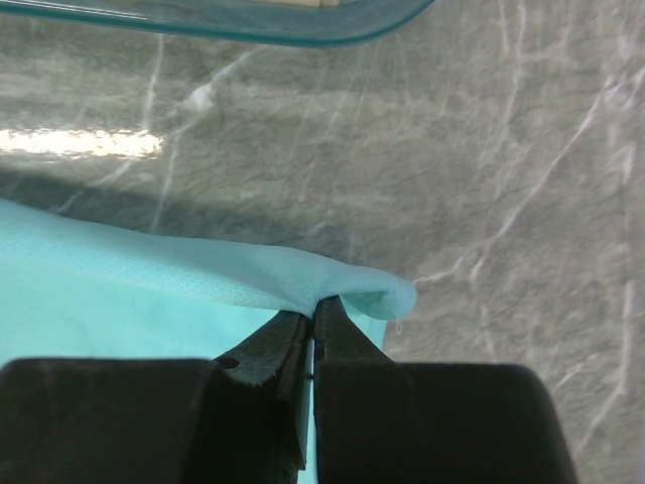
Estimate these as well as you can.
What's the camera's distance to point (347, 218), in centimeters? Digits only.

26.0

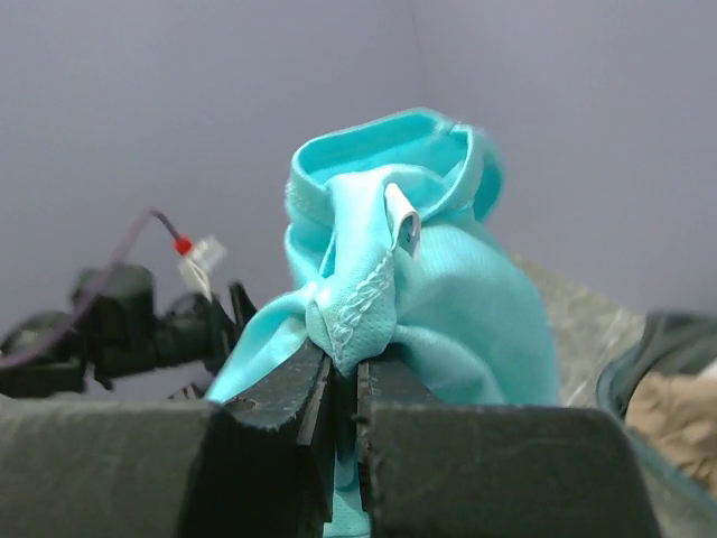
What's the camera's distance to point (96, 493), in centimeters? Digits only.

3.0

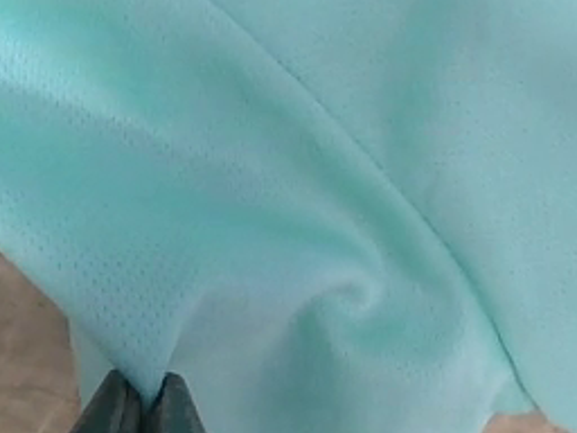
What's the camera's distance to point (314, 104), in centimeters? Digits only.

17.2

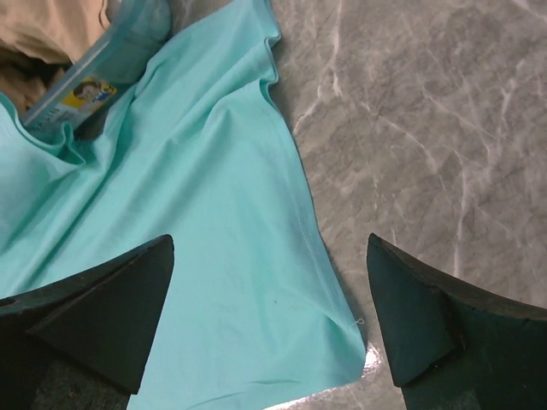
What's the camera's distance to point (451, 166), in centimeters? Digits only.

25.7

